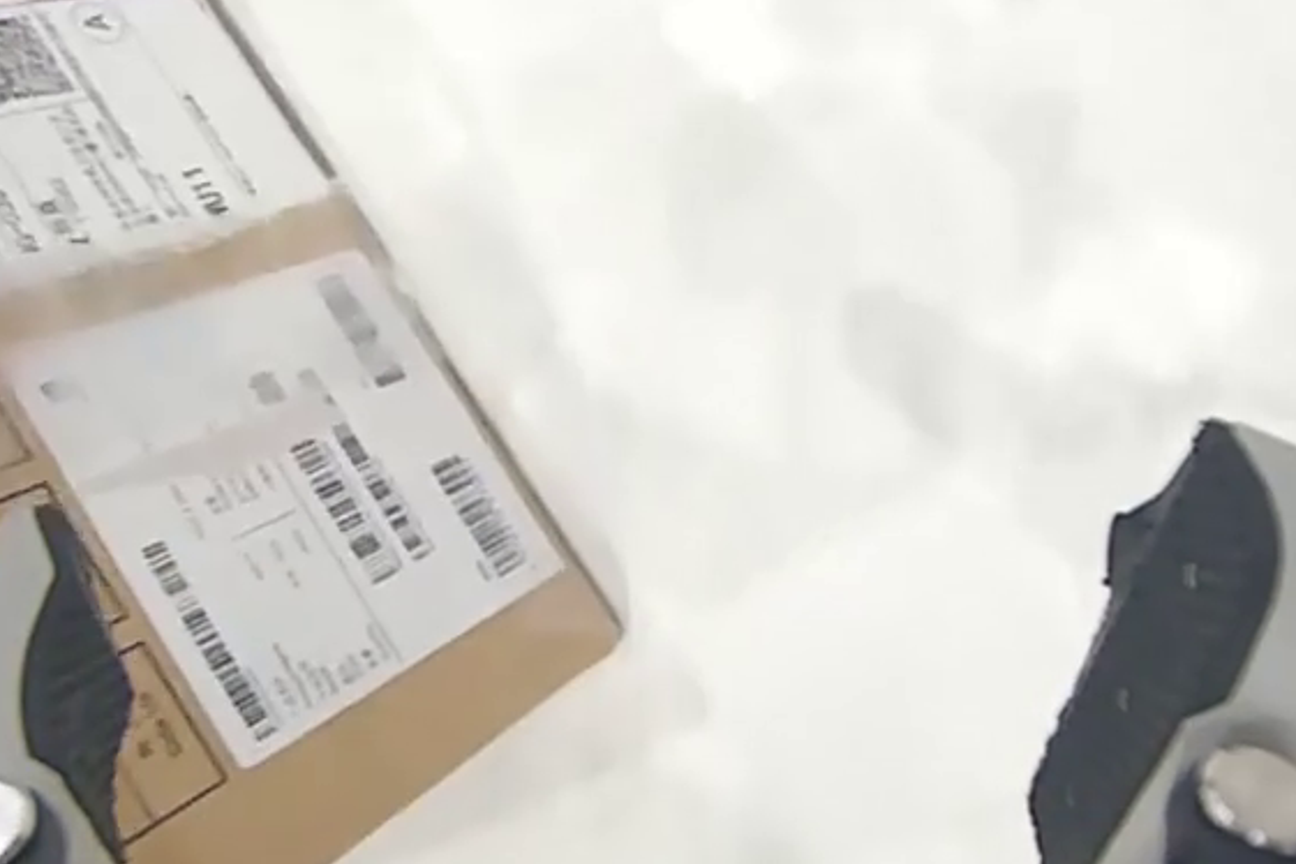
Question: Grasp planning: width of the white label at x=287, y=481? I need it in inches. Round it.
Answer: 4

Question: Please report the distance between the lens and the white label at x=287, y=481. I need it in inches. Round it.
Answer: 10

